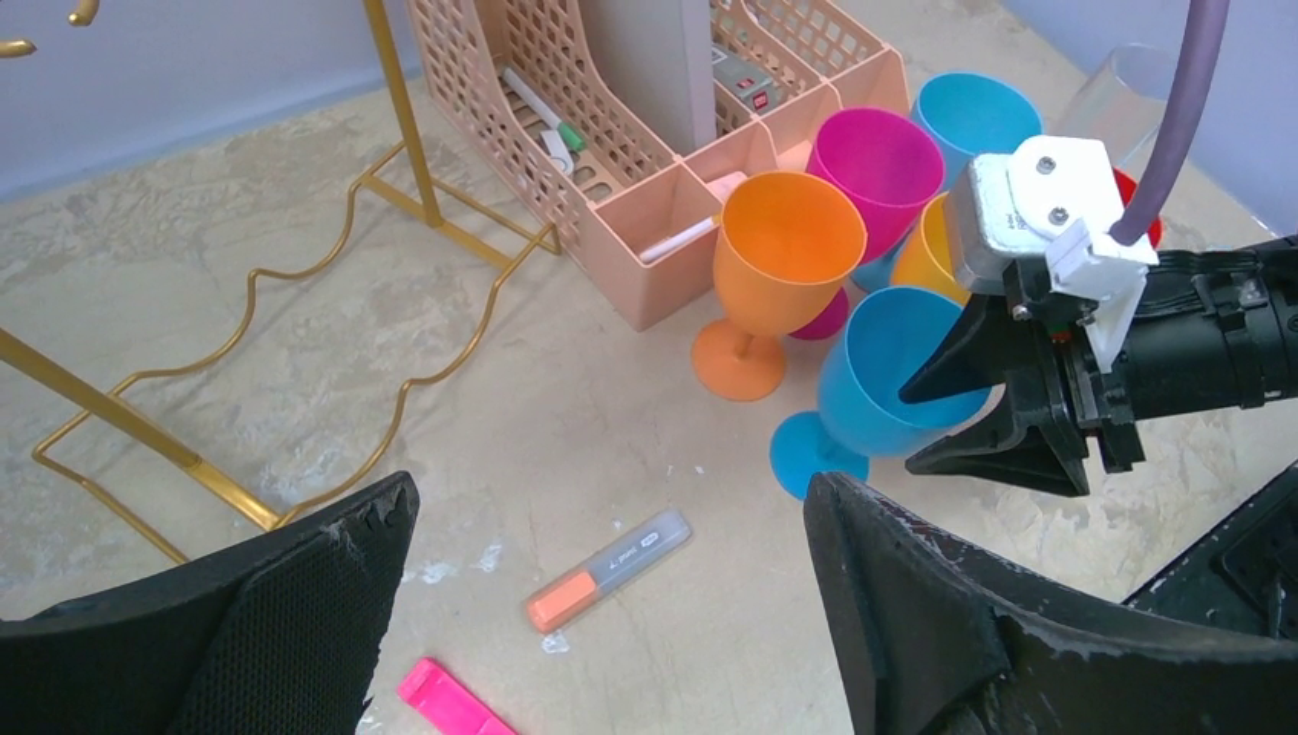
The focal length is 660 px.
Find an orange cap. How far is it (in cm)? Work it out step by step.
Position in the image: (570, 596)
Endpoints: (531, 620), (594, 580)
Apparent span = √((594 − 531)² + (620 − 580)²) = 75 px
Physical span ≈ 4.6 cm
Depth = focal length × physical span ÷ apparent span = 660 × 4.6 ÷ 75 = 40.5 cm
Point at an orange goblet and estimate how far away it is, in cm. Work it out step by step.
Position in the image: (790, 244)
Endpoints: (715, 251), (815, 316)
Apparent span = √((815 − 715)² + (316 − 251)²) = 119 px
Physical span ≈ 7.2 cm
Depth = focal length × physical span ÷ apparent span = 660 × 7.2 ÷ 119 = 39.9 cm
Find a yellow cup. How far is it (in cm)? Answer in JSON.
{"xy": [922, 268], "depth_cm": 38.5}
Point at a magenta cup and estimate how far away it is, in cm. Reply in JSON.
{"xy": [876, 156], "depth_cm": 44.3}
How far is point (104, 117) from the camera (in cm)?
54.1
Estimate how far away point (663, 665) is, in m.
0.418
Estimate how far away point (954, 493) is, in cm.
48.7
